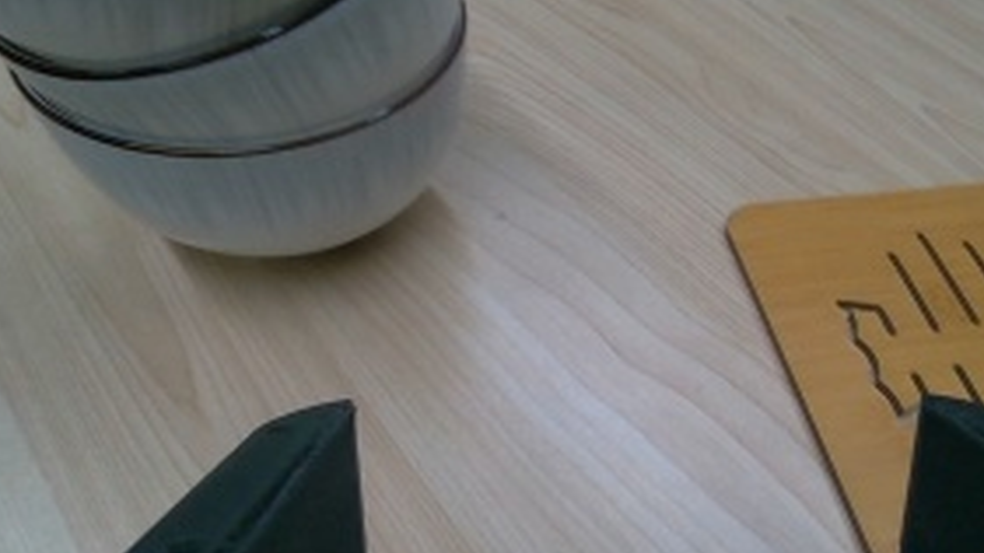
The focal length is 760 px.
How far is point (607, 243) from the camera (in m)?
0.251
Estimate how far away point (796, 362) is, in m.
0.226
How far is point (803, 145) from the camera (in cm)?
28.9
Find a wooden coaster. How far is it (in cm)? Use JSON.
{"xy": [968, 292], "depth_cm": 25.0}
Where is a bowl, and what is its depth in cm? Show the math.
Pixel: (292, 197)
Edges: (89, 178), (452, 124)
Apparent size = sqrt((452 - 89)**2 + (178 - 124)**2) = 367 px
Real size ~ 9.2 cm
Depth = focal length * real size / apparent size = 760 * 9.2 / 367 = 19.1 cm
